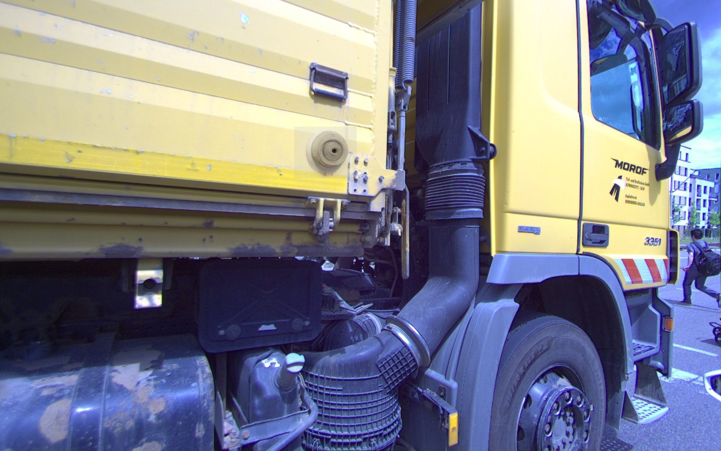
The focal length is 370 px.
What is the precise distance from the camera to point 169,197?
4.10 feet

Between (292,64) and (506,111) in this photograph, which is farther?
(506,111)

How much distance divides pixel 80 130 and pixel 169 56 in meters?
0.36

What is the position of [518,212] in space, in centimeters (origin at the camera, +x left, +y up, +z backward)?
(-62, 6, -148)

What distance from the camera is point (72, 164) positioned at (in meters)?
1.05

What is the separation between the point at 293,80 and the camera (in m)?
1.10

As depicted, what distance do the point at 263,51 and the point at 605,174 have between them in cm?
189

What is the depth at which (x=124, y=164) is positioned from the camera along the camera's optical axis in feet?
3.74

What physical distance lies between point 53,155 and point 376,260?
194 centimetres

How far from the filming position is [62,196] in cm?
102

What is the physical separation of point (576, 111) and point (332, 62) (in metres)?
1.27

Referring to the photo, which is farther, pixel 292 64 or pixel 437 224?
pixel 437 224

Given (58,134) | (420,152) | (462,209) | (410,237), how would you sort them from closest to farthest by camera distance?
(58,134), (462,209), (420,152), (410,237)

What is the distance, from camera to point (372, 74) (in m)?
1.26

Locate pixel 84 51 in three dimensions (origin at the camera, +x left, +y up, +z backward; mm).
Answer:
(794, 483, -1053)

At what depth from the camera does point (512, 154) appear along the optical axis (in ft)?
4.75

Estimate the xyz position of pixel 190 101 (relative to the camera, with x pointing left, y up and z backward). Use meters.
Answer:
(0.59, 0.42, -1.27)

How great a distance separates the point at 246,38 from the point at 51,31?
0.54 meters

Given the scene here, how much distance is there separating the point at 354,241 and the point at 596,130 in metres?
1.70

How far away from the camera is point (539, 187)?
162cm

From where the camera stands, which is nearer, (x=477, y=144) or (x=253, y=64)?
(x=253, y=64)

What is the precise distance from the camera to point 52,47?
1024 mm

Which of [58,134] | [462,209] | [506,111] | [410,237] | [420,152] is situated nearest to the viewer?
[58,134]
